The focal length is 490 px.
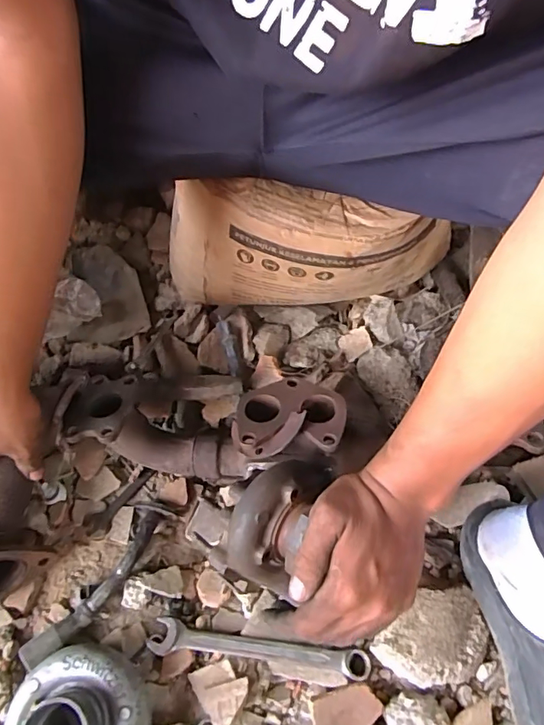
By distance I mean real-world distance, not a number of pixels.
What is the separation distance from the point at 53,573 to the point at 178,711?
7.41 inches

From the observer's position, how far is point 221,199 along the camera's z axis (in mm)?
490

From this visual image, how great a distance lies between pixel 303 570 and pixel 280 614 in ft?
0.18

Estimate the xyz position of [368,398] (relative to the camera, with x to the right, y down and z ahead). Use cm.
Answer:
(11.4, 4.2, 57.9)

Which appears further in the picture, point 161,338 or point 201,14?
point 161,338

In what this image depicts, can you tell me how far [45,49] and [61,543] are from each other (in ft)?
1.51

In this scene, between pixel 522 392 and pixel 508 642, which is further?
pixel 508 642

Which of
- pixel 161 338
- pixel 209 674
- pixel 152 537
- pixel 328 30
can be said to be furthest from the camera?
pixel 161 338

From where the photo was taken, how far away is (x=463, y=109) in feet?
0.90

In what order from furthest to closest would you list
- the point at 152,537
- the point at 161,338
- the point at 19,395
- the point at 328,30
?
the point at 161,338 → the point at 152,537 → the point at 19,395 → the point at 328,30

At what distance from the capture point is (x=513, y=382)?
25.0cm

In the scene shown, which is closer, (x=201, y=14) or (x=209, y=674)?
(x=201, y=14)

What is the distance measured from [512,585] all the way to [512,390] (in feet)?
0.81

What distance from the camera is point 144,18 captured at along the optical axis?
12.50 inches

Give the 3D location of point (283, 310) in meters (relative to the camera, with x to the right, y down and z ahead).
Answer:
(0.014, -0.068, 0.627)

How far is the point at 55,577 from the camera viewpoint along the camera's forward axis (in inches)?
20.26

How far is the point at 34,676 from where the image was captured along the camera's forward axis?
432 millimetres

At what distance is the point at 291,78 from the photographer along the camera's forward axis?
10.47 inches

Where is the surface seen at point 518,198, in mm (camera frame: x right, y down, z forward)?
(147, -98, 291)

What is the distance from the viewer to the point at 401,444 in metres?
0.32

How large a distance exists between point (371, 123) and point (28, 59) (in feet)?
0.67

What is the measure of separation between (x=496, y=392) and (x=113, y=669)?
1.325 ft

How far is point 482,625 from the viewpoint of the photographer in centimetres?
45.8
